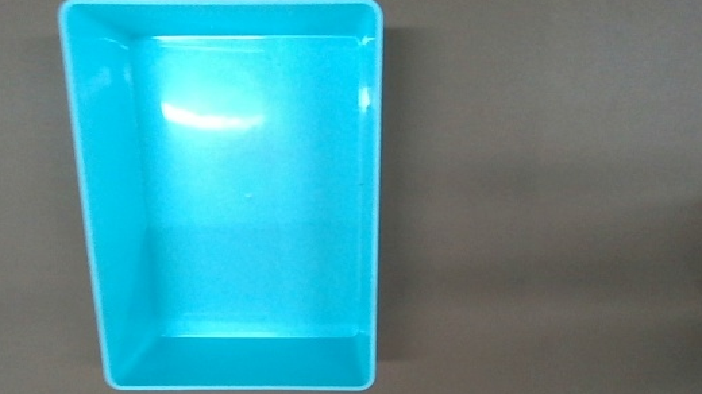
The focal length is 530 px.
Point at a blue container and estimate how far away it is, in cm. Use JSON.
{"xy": [227, 115], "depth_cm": 50.1}
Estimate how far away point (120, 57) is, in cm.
47.3
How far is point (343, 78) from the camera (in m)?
0.493
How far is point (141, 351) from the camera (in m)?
0.524
